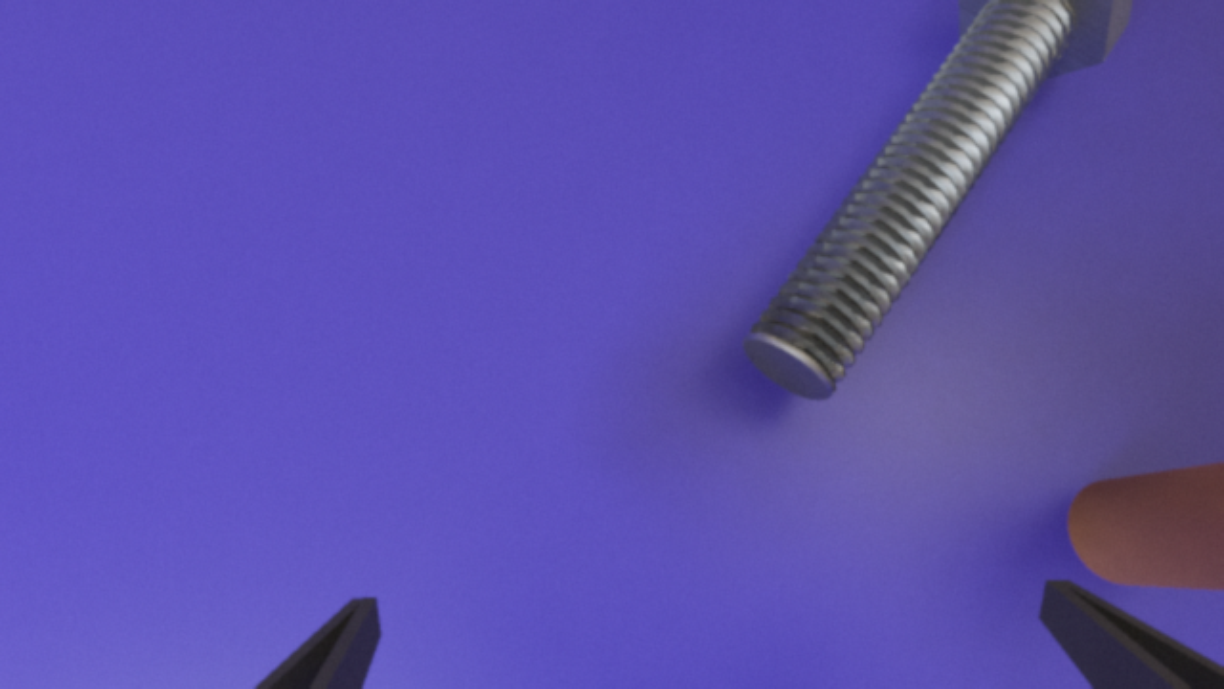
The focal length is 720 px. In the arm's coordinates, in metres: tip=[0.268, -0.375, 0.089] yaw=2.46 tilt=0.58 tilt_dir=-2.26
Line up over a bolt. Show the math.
Bolt: at (922, 182)
Where the gripper would land: (674, 589)
Gap right in the picture ~ 0.048 m
Gap up in the picture ~ 0.074 m
Picture right, in the arm's axes = (cos(yaw), sin(yaw)) = (cos(2.46), sin(2.46)) = (-0.777, 0.630)
Picture up, in the arm's axes = (-sin(yaw), cos(yaw)) = (-0.630, -0.777)
Move = gap right * picture right + gap up * picture up = 0.048 * (-0.777, 0.630) + 0.074 * (-0.630, -0.777) = (-0.084, -0.027) m
New position = tip + move = (0.268, -0.375) + (-0.084, -0.027) = (0.184, -0.402) m
Length of the move = sqrt((-0.084)**2 + (-0.027)**2) = 0.088 m
Lined up to begin with (within 0.02 m)? 0.088 >= 0.02, so no
